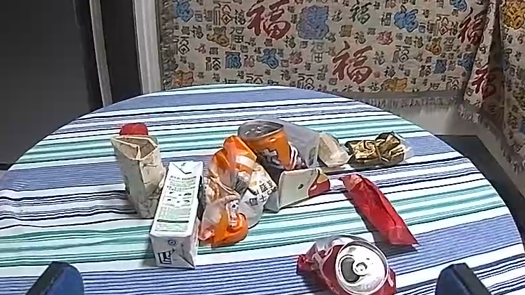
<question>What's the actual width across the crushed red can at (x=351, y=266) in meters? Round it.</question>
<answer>Around 0.05 meters across.</answer>
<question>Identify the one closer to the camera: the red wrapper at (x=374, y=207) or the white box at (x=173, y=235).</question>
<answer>Should be the white box.</answer>
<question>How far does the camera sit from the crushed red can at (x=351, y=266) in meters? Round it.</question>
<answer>Roughly 0.34 meters from the viewpoint.</answer>
